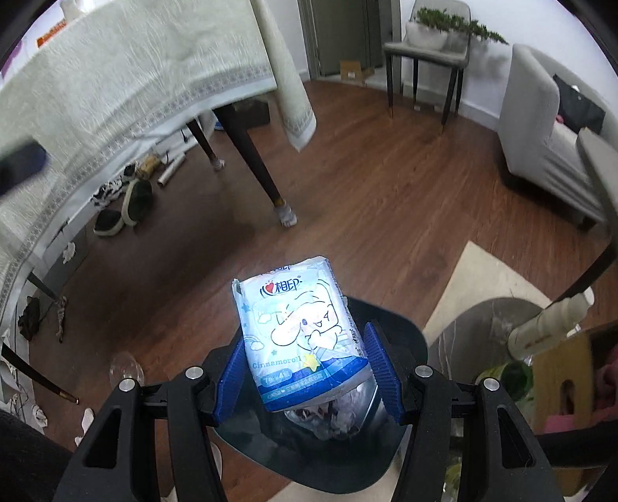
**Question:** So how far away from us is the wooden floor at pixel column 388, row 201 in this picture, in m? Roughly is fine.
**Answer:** 0.76 m

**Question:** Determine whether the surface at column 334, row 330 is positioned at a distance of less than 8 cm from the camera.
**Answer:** no

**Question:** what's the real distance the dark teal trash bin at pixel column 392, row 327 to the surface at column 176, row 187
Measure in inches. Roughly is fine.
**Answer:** 43 in

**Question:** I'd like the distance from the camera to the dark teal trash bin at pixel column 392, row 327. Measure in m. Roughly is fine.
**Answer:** 0.28 m

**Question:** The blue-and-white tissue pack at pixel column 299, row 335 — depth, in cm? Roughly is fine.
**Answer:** 10 cm

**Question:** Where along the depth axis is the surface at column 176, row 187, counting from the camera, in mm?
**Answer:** 1003 mm

